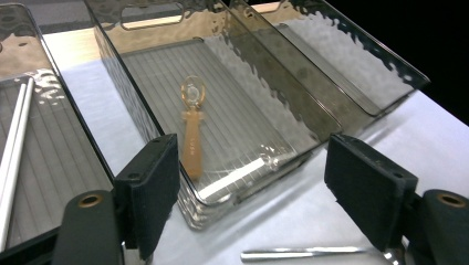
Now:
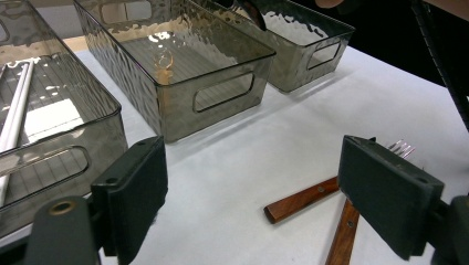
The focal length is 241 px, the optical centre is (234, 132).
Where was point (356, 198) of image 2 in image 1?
on the gripper
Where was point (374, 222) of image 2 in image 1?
on the gripper
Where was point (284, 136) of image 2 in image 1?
[329, 223]
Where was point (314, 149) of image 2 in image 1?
[362, 246]
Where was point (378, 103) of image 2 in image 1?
[433, 173]
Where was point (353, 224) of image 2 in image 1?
out of view
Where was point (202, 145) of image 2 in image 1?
[236, 233]
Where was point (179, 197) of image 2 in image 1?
out of view
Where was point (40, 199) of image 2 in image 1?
out of view
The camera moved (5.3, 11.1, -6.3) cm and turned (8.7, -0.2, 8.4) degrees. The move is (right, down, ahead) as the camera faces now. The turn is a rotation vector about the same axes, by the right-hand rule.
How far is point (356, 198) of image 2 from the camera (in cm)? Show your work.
Same point in image 1: it moves with the camera, so can't triangulate
Estimated depth ≈ 8.8 cm
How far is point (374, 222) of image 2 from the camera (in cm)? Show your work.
Same point in image 1: it moves with the camera, so can't triangulate
Estimated depth ≈ 8.0 cm
